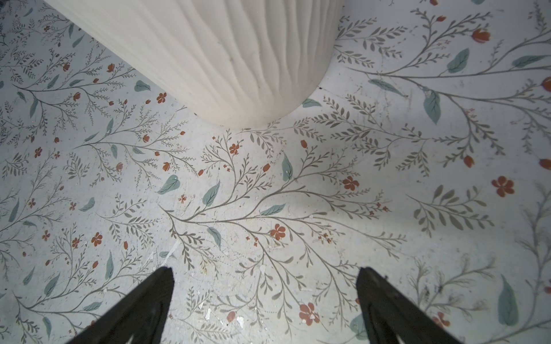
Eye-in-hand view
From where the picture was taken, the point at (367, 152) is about 20.5 cm away.
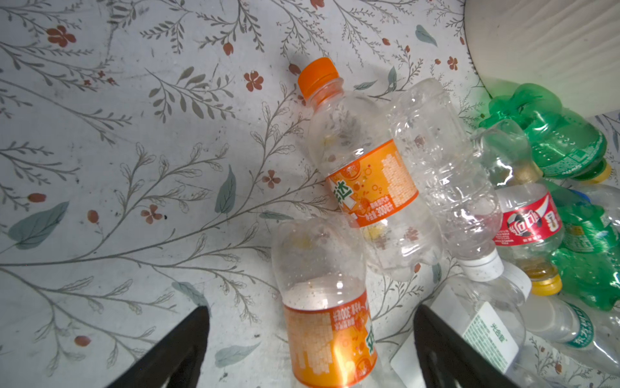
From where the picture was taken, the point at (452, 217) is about 17.0 cm away.
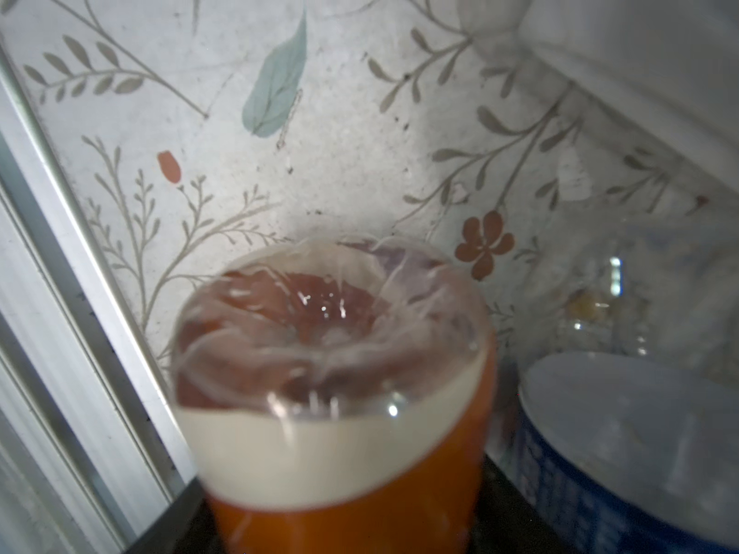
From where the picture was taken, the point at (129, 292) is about 9.7 cm away.
